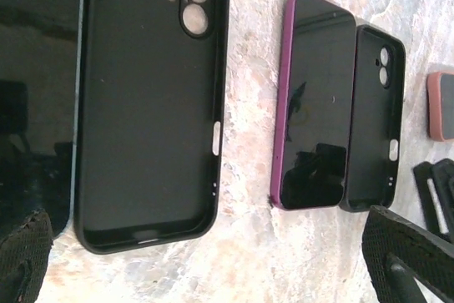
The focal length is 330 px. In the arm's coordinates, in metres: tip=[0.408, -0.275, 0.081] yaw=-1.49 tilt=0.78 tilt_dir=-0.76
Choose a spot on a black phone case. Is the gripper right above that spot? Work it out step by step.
Black phone case: at (152, 84)
Where the gripper would land: (117, 185)
Offset right in the picture ~ 0.018 m
Offset up in the picture ~ 0.048 m
Picture right, in the arm's axes = (cos(yaw), sin(yaw)) = (cos(-1.49), sin(-1.49)) = (0.081, -0.997)
Picture up, in the arm's axes = (-sin(yaw), cos(yaw)) = (0.997, 0.081)
Move = offset right * picture right + offset up * picture up = 0.018 * (0.081, -0.997) + 0.048 * (0.997, 0.081) = (0.049, -0.014) m
Target = tip + move = (0.408, -0.275) + (0.049, -0.014) = (0.457, -0.289) m
Length of the move = sqrt(0.049**2 + (-0.014)**2) = 0.051 m
Lined up (within 0.02 m)? 0.051 >= 0.02, so no
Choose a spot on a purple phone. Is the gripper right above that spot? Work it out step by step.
Purple phone: at (315, 84)
Where the gripper would land: (117, 185)
Offset right in the picture ~ 0.140 m
Offset up in the picture ~ 0.054 m
Picture right, in the arm's axes = (cos(yaw), sin(yaw)) = (cos(-1.49), sin(-1.49)) = (0.081, -0.997)
Picture up, in the arm's axes = (-sin(yaw), cos(yaw)) = (0.997, 0.081)
Move = offset right * picture right + offset up * picture up = 0.140 * (0.081, -0.997) + 0.054 * (0.997, 0.081) = (0.065, -0.135) m
Target = tip + move = (0.408, -0.275) + (0.065, -0.135) = (0.473, -0.410) m
Length of the move = sqrt(0.065**2 + (-0.135)**2) = 0.150 m
Lined up (within 0.02 m)? 0.150 >= 0.02, so no
